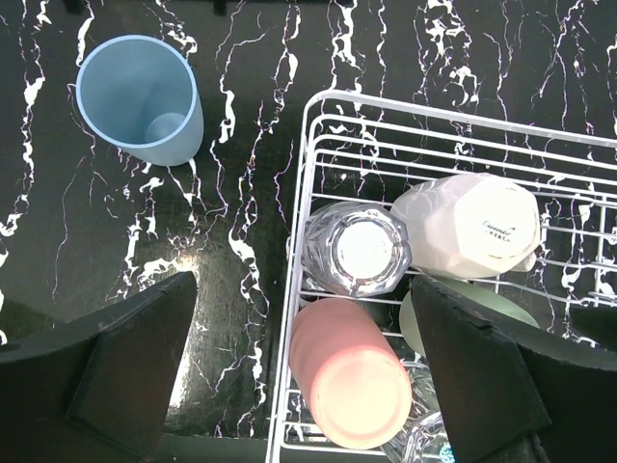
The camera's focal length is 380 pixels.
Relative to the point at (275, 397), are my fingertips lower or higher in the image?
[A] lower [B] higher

B

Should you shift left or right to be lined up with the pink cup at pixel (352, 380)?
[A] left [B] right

B

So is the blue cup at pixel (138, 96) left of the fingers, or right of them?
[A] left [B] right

A

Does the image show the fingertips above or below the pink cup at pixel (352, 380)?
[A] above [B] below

A

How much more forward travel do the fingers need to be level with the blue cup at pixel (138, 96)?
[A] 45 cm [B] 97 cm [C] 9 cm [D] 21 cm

D

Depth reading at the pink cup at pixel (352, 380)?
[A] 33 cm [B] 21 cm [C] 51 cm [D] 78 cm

B

